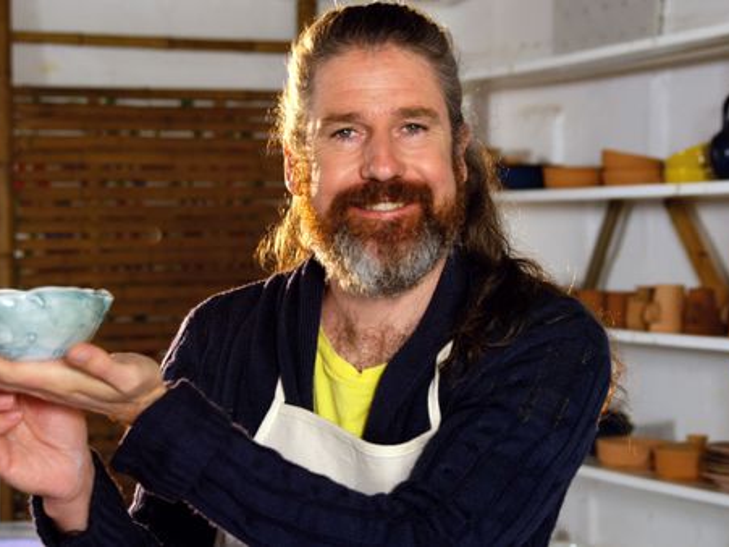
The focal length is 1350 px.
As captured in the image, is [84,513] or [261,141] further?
[261,141]

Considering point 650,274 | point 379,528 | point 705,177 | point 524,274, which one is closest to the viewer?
point 379,528

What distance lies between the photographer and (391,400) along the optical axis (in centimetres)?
185

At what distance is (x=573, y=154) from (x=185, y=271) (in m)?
1.58

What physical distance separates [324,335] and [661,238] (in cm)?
292

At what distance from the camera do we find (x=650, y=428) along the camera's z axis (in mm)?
4728

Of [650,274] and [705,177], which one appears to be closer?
[705,177]

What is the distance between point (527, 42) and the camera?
517cm

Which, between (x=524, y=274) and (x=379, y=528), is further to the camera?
(x=524, y=274)

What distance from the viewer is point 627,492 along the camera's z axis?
15.9ft

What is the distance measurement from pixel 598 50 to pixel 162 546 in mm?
2859

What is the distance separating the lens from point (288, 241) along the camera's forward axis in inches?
93.3

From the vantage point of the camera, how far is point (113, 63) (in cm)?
525

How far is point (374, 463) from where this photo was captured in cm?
184

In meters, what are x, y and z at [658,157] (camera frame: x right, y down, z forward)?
(1.02, -0.40, 4.70)

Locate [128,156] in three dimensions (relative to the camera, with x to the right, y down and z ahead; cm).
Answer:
(-91, -45, 521)

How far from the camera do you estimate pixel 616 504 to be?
4.86m

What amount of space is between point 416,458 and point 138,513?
427mm

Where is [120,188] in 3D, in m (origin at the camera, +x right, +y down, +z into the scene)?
(-0.95, -0.33, 5.22)

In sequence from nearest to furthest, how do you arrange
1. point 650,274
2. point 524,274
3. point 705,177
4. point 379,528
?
point 379,528, point 524,274, point 705,177, point 650,274

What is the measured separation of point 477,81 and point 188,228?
1.29 meters

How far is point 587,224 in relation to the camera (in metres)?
5.02

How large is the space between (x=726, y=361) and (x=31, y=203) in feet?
8.54
